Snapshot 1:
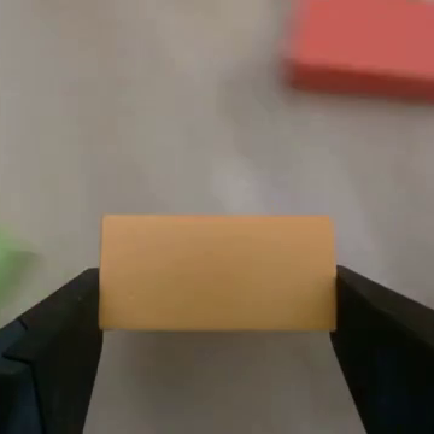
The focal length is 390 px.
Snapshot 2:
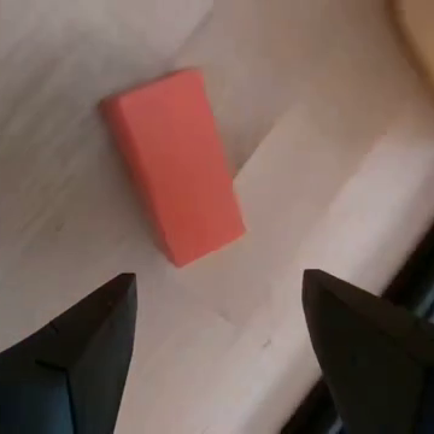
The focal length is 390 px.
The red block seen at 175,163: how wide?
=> Just about 1.2 inches.
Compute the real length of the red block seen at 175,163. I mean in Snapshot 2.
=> Looks like 2.3 inches.
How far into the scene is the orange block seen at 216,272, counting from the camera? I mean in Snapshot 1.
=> Somewhere near 3.8 inches.
